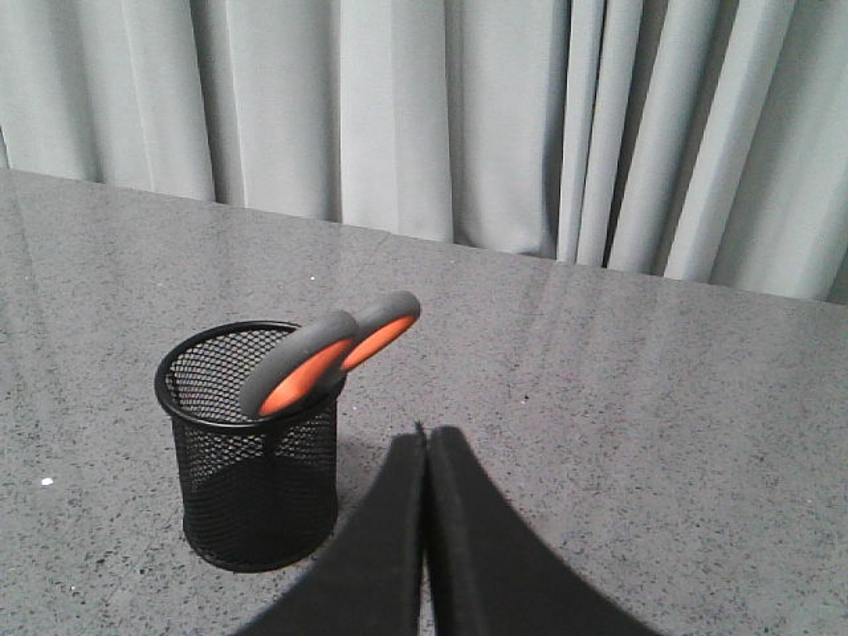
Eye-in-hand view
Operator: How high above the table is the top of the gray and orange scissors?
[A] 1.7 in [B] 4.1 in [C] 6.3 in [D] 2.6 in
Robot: C
